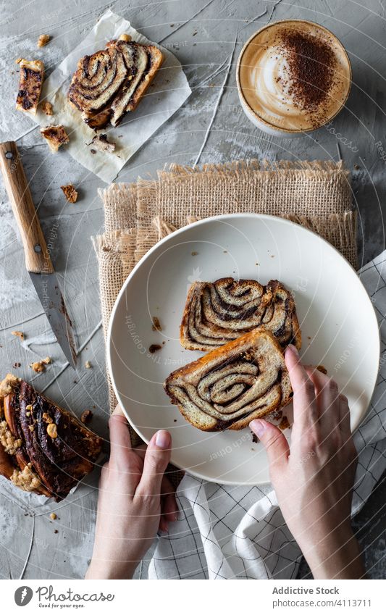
the white ceramic plate located at (235, 257) - width: 231 millimetres.
the burlap mat located at (217, 197) - width: 231 millimetres.
the parchment paper located at (132, 121) depth: 673 millimetres.
the parchment paper located at (132, 121) physical width: 127 millimetres.
the glass of cappuccino located at (293, 77) width, estimated: 99 millimetres.
